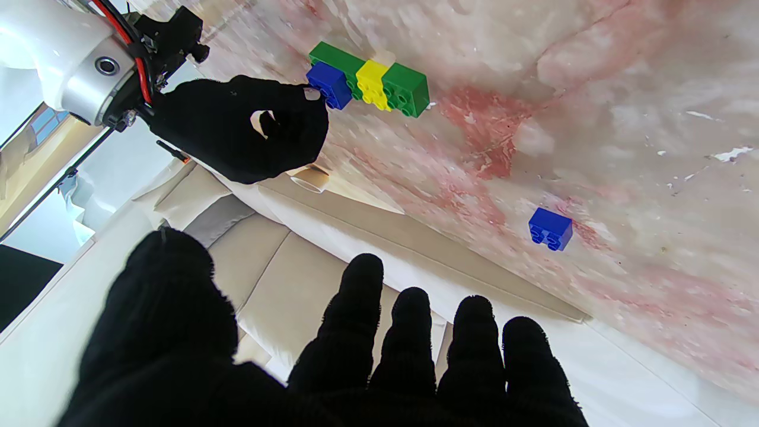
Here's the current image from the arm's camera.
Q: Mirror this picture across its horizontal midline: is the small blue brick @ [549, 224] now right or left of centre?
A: right
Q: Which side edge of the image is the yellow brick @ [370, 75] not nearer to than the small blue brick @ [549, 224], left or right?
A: right
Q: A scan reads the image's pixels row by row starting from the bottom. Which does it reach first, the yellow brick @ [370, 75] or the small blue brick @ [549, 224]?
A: the small blue brick
